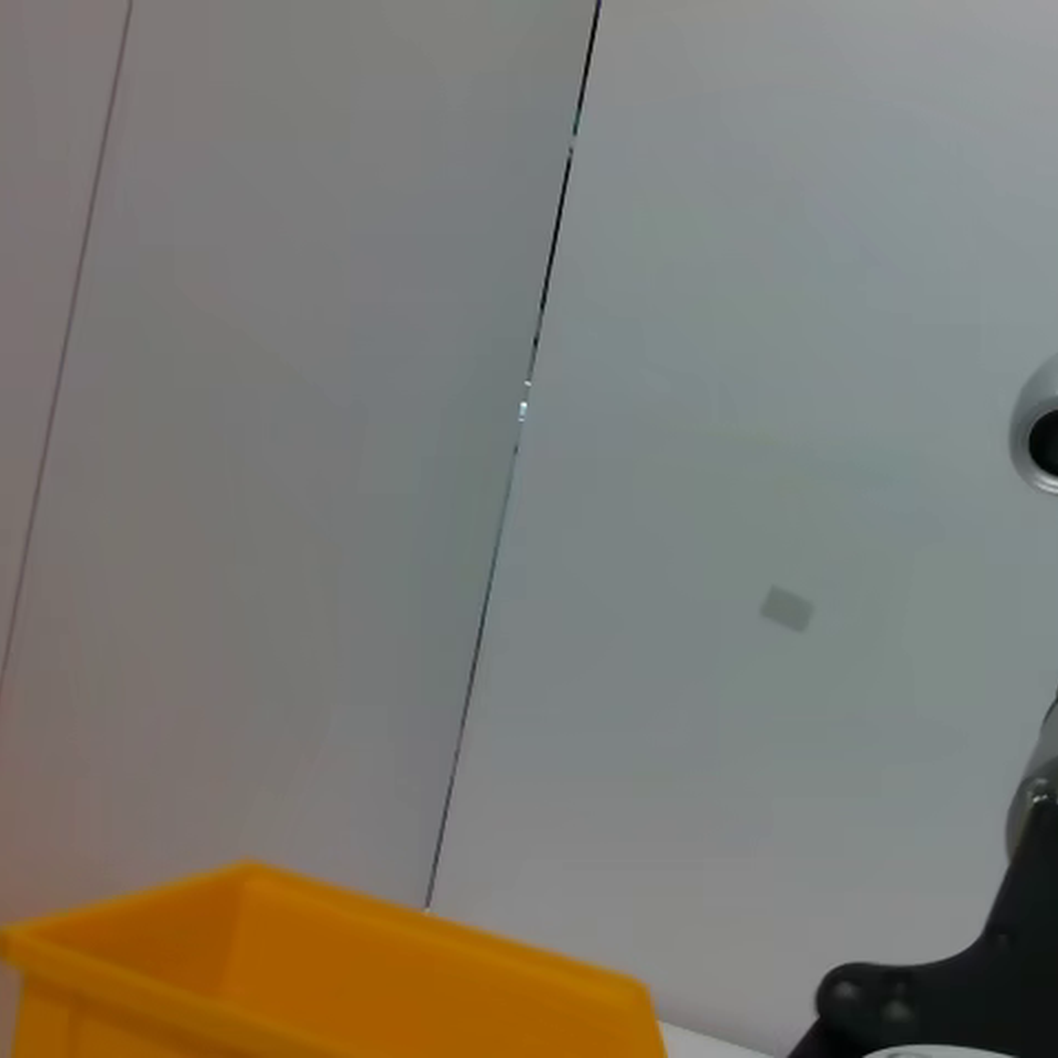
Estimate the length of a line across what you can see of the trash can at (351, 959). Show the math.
Physical size ≈ 20.0 cm
Opposite edges: (1, 959), (571, 959)
Apparent size = 571 − 1 = 570 px
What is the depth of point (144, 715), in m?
0.58
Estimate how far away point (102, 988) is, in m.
0.43
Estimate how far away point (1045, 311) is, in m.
0.79
